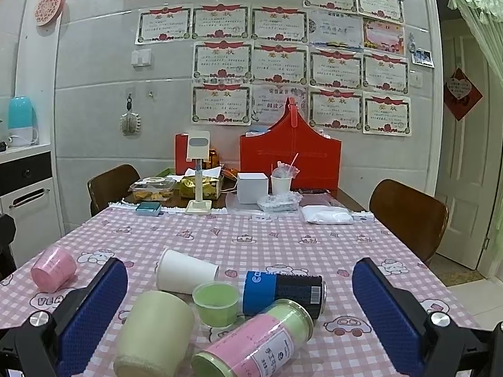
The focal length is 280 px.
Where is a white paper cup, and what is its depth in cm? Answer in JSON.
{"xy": [185, 277], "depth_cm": 40.1}
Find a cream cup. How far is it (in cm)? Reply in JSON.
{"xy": [154, 340], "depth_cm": 23.8}
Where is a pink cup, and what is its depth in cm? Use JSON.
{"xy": [53, 271], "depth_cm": 36.9}
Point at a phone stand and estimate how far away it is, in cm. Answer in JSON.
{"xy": [200, 176], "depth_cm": 83.4}
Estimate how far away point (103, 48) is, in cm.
123.3
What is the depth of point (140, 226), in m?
0.688
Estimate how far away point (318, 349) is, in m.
0.304
